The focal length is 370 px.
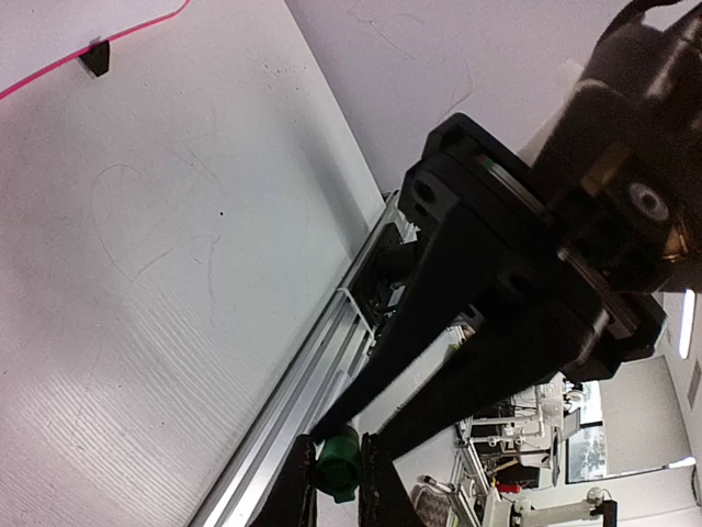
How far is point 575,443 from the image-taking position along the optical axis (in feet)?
12.138

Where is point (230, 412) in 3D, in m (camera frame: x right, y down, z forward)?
(-0.098, 0.137, 0.300)

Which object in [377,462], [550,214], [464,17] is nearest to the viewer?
[377,462]

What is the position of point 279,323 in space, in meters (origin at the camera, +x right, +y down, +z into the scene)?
(-0.065, 0.069, 0.379)

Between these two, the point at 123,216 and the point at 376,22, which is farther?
the point at 376,22

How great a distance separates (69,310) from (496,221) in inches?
10.04

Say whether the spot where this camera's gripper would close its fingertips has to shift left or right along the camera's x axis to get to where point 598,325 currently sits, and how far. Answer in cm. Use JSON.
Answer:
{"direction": "right", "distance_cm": 7.2}

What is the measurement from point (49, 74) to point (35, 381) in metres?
0.227

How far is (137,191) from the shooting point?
10.59 inches

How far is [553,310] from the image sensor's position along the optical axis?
0.303 feet

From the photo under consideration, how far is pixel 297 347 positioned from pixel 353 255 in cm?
18.6

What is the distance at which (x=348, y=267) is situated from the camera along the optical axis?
1.705 feet

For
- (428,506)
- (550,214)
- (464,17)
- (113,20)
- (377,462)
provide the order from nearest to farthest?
(377,462)
(550,214)
(113,20)
(464,17)
(428,506)

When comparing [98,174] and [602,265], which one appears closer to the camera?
[602,265]

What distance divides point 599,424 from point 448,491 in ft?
15.368

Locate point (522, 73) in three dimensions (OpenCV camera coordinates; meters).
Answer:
(0.292, -0.296, 0.505)

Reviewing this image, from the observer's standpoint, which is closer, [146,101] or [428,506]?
[146,101]

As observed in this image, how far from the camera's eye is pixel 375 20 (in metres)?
0.535

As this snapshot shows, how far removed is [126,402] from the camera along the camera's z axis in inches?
8.83

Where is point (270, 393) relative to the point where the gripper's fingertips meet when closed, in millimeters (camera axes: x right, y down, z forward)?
(-70, 82, 252)

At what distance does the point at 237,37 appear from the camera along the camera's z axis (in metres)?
0.410

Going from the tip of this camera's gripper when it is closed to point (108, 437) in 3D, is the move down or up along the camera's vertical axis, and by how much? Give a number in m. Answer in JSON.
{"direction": "down", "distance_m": 0.073}

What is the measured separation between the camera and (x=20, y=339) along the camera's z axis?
0.558 ft

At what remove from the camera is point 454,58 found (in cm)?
53.2

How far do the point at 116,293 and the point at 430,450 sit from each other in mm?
593

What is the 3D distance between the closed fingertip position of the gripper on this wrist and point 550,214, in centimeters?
8.8

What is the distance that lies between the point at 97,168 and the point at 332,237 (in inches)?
12.56
